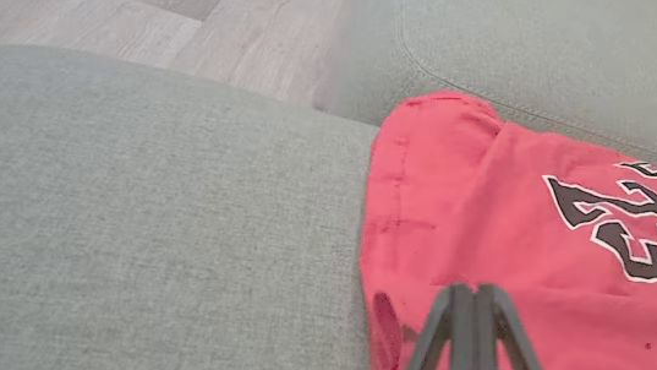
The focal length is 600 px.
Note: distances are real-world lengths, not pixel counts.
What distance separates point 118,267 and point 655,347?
0.199 metres

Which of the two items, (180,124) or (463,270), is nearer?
(463,270)

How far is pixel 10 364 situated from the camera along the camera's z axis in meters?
0.196

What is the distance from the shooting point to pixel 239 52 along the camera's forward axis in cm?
108.5

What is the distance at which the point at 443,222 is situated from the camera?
0.241 meters

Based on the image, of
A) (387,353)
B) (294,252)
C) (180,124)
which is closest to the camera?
(387,353)

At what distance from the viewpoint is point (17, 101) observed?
11.92 inches

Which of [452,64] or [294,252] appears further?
[452,64]

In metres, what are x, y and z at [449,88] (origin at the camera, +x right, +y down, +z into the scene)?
(0.100, -0.081, 0.498)

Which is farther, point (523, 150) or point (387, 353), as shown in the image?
point (523, 150)

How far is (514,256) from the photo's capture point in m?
0.236

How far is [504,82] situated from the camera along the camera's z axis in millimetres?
506

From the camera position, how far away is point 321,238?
0.257 metres

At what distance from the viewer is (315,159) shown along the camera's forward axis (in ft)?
0.995

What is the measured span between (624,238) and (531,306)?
0.274 ft

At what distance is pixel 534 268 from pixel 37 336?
174 millimetres

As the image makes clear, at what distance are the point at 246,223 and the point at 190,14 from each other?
0.966 metres

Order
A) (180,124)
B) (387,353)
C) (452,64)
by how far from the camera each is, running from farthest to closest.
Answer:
1. (452,64)
2. (180,124)
3. (387,353)

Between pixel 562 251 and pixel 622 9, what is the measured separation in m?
0.590

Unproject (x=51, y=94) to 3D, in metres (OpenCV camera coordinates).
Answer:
(-0.125, -0.041, 0.311)

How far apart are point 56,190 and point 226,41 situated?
883 mm

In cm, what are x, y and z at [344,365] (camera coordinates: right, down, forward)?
(0.5, 6.2, 20.9)

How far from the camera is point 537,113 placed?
1.634 ft
